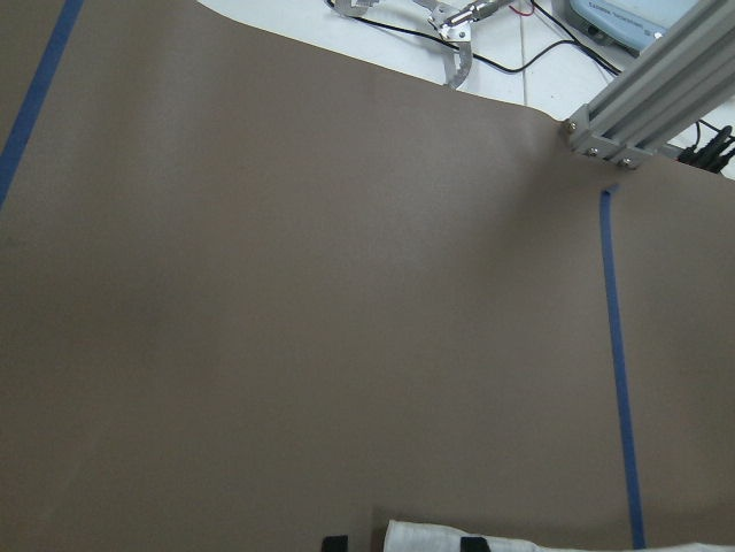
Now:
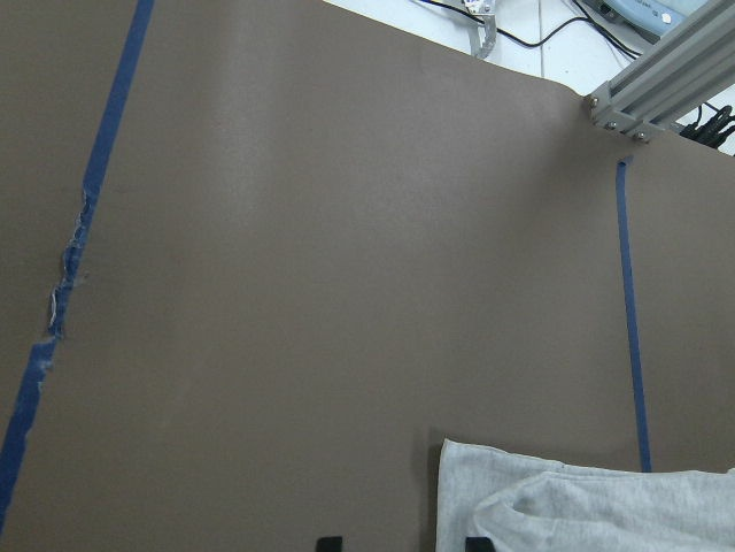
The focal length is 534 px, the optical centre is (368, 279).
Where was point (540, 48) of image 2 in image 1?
[522, 74]
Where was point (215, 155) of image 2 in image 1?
[131, 200]
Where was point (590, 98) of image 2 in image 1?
[568, 123]
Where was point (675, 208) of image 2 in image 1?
[669, 240]
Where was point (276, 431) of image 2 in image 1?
[185, 519]
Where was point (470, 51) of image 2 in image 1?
[444, 78]
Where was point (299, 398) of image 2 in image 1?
[215, 478]
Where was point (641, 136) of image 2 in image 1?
[627, 162]
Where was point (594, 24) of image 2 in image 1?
[581, 47]
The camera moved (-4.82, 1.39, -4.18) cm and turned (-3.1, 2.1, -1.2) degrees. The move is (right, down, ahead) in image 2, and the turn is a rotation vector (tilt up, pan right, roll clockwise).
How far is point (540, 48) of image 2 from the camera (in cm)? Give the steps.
Same point in image 1: (522, 74)
Lens distortion: small
Corrected for the turn = (522, 74) rotated by (3.1, -2.1, 1.2) degrees = (509, 46)
Disparity in x = 509 - 540 = -31 px
Pixels from centre = 509 - 368 = 141 px
Depth = (focal length × move right - pixels from centre × move ahead) / disparity = (534 × (-4.82) - 141 × (-4.18)) / (-31) = (-2573.88 - (-589.38)) / (-31) = -1984.5 / (-31) = 64.0 cm
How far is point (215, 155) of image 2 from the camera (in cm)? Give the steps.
Same point in image 1: (131, 200)
Lens distortion: small
Corrected for the turn = (131, 200) rotated by (3.1, -2.1, 1.2) degrees = (107, 163)
Disparity in x = 107 - 215 = -108 px
Pixels from centre = 107 - 368 = -261 px
Depth = (focal length × move right - pixels from centre × move ahead) / disparity = (534 × (-4.82) - (-261) × (-4.18)) / (-108) = (-2573.88 - 1090.98) / (-108) = -3664.86 / (-108) = 33.9 cm
